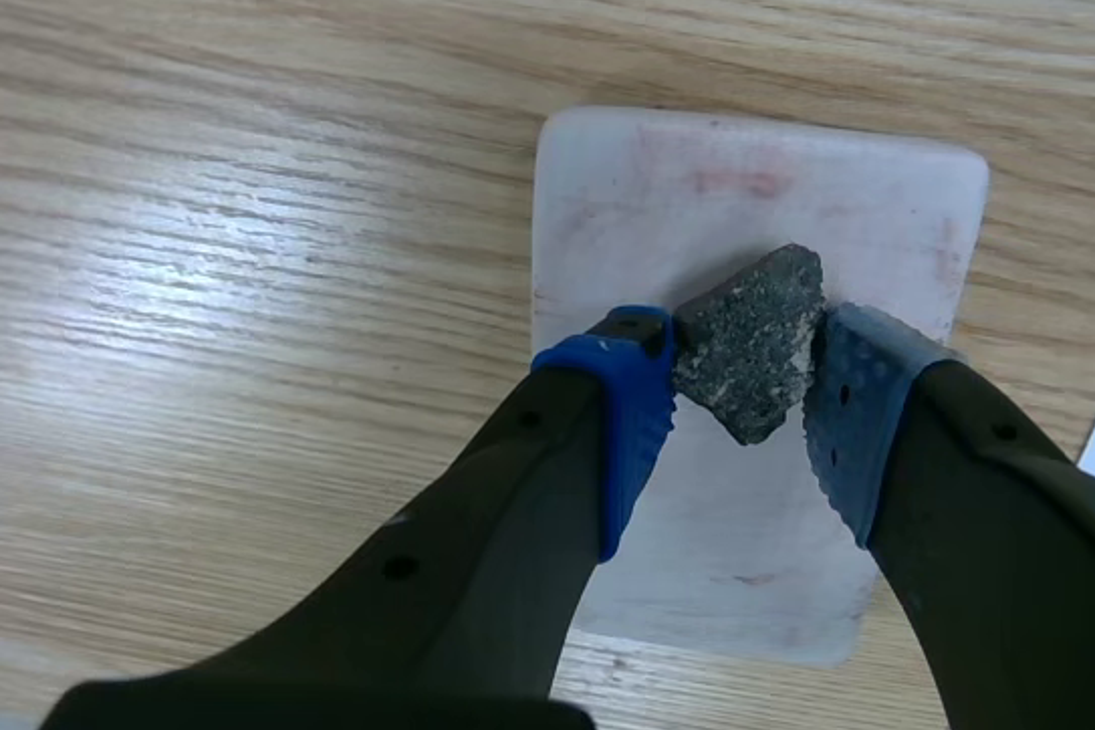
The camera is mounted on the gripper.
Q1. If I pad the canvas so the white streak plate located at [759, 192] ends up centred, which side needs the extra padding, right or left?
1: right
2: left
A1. 1

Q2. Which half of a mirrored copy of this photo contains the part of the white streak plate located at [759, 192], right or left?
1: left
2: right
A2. 1

